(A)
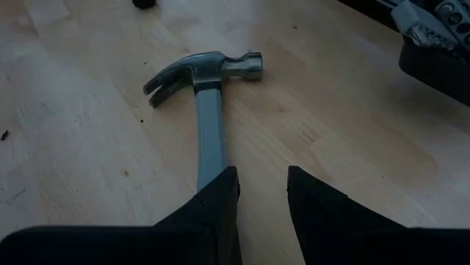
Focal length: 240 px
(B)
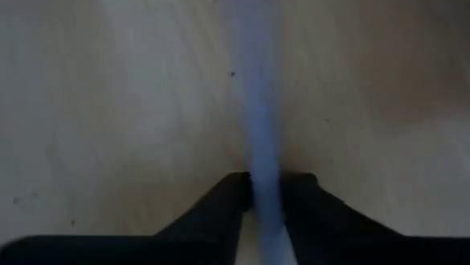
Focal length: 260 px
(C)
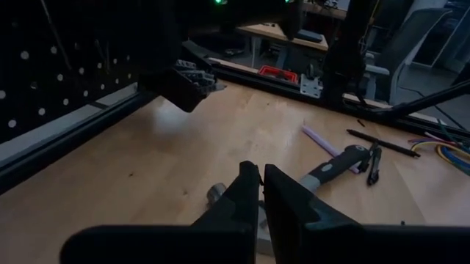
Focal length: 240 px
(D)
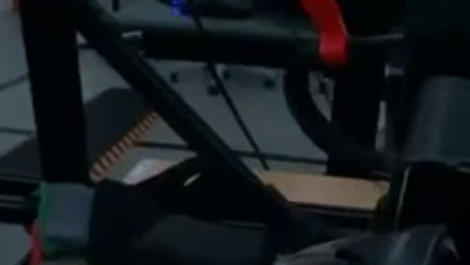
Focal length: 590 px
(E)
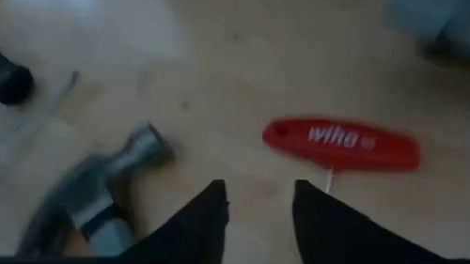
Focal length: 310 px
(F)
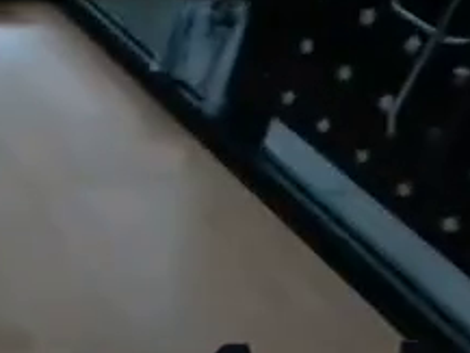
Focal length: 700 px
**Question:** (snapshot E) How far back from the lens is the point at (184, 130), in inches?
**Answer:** 7.7

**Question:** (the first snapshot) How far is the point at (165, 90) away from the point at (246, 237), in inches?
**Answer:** 5.7

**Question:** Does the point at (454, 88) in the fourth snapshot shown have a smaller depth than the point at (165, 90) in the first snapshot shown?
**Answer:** Yes.

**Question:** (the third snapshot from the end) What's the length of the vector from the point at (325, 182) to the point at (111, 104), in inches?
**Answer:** 108.5

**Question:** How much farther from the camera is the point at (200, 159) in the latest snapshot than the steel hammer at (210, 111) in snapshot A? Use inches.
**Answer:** 10.1

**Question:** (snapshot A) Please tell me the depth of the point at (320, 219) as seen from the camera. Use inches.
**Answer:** 2.8

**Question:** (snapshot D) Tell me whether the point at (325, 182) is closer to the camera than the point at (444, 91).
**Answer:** No.

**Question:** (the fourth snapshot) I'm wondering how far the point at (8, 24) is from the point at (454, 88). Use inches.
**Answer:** 205.8

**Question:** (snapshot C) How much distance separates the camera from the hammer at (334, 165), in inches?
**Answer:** 13.6

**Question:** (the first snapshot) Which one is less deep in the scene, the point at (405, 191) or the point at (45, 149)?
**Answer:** point at (405, 191)

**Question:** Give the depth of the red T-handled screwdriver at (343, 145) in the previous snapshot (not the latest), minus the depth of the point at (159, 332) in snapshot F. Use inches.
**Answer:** -6.1

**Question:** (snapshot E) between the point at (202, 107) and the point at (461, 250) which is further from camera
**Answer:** point at (202, 107)

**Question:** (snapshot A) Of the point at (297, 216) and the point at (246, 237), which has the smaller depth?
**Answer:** point at (297, 216)

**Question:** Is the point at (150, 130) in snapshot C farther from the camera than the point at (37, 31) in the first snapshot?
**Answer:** Yes.

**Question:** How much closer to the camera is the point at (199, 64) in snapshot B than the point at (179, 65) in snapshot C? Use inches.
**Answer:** 11.4

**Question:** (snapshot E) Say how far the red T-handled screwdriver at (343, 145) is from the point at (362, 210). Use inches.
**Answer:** 1.3

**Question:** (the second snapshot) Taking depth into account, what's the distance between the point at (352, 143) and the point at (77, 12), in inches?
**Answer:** 4.0

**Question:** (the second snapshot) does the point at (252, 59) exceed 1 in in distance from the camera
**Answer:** Yes.

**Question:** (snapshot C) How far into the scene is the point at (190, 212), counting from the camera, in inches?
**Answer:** 10.4

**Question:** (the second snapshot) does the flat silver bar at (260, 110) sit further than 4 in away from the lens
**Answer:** No.

